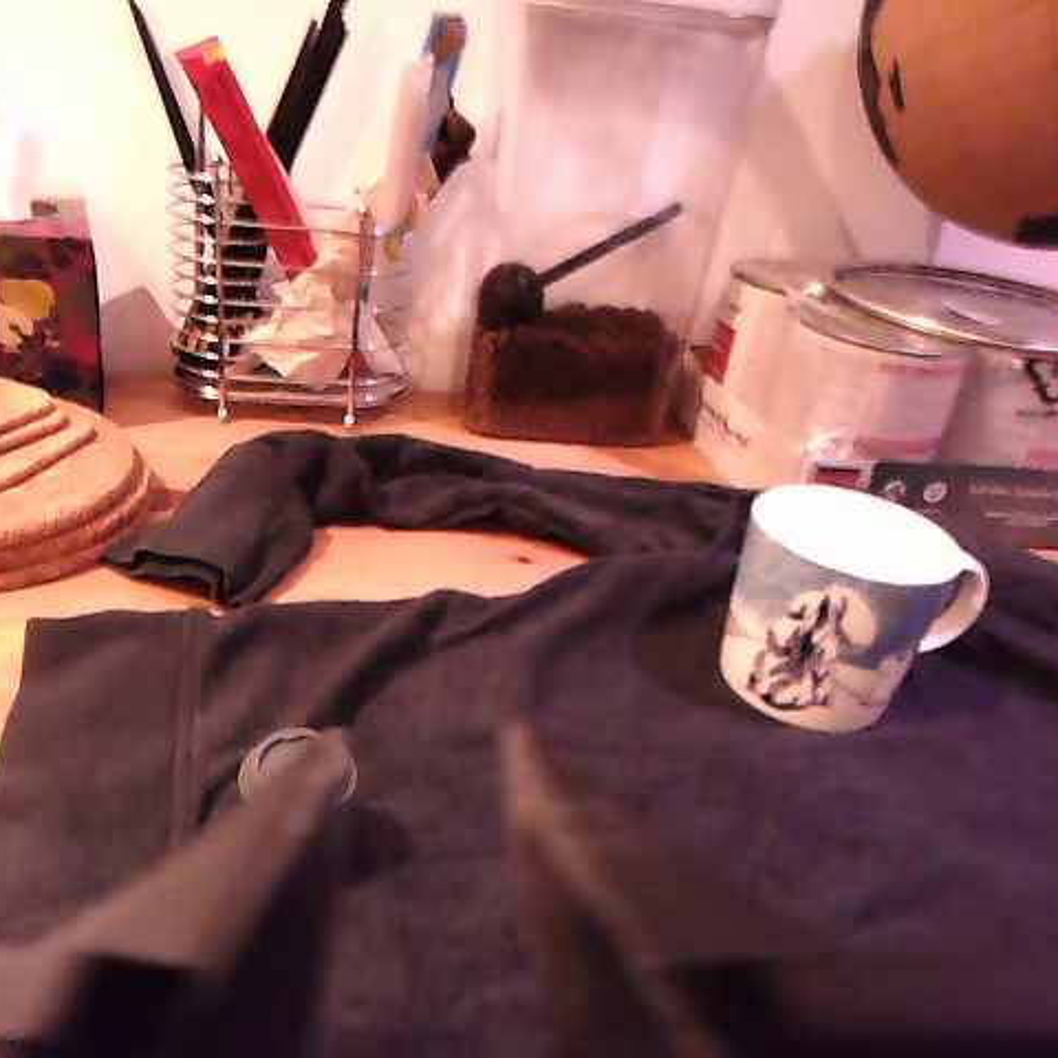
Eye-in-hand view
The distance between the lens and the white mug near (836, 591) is 0.395 metres.
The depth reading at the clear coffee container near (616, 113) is 0.664 metres.
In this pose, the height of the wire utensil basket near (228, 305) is 0.141 metres.
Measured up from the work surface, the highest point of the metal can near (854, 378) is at 0.118 metres.
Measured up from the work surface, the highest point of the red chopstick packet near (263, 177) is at 0.218 metres.
